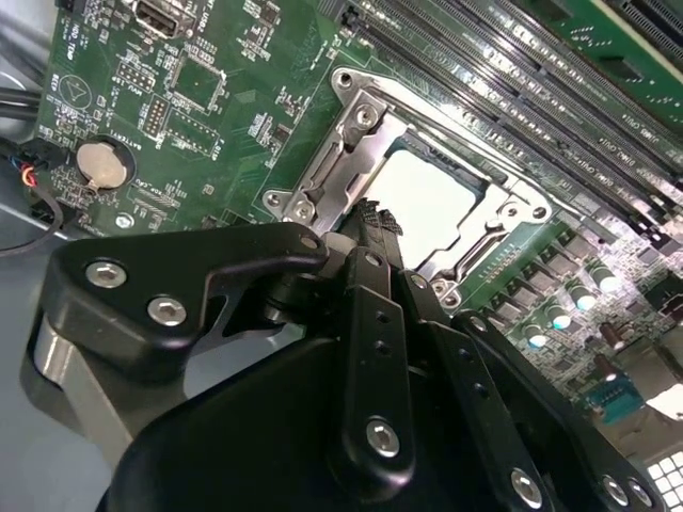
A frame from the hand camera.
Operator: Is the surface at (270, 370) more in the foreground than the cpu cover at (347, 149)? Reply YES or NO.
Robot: YES
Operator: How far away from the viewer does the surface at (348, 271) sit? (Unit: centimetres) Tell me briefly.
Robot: Measured from the camera, the surface at (348, 271) is 11 cm away.
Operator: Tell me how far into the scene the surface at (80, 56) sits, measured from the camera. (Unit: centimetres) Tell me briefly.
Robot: The camera is separated from the surface at (80, 56) by 15 cm.
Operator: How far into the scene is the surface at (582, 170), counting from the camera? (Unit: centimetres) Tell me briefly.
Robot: From the lens, the surface at (582, 170) is about 16 cm away.
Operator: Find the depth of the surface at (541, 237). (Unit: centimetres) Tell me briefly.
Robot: The distance between the lens and the surface at (541, 237) is 18 cm.
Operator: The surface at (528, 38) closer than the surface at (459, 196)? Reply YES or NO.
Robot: YES
